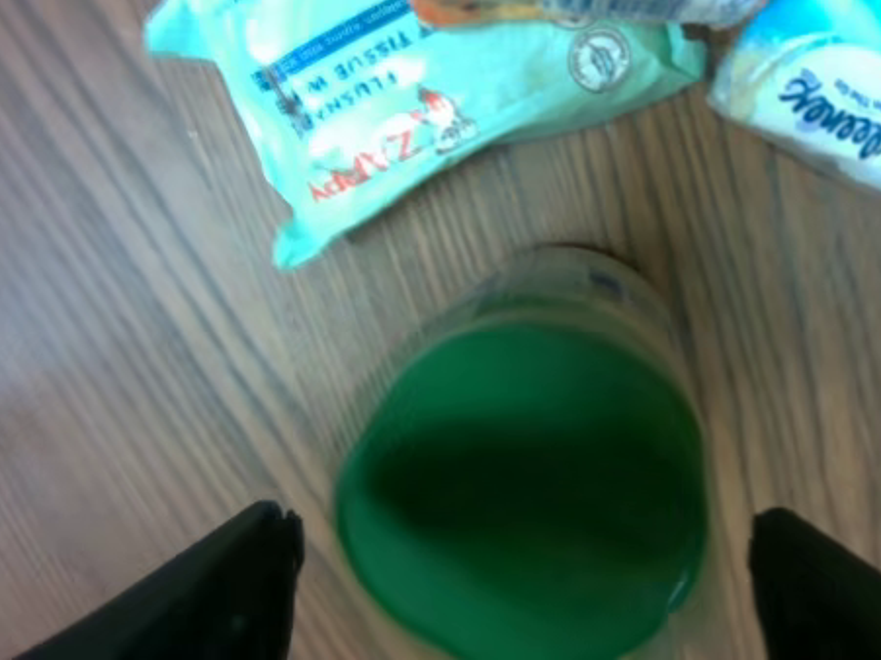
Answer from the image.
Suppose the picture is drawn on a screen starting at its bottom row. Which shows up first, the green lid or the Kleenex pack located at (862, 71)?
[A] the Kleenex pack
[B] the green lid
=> B
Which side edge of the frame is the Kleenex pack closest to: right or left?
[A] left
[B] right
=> B
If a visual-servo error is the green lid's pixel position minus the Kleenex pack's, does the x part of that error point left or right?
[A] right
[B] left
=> B
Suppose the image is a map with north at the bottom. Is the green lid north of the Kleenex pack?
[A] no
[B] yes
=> B
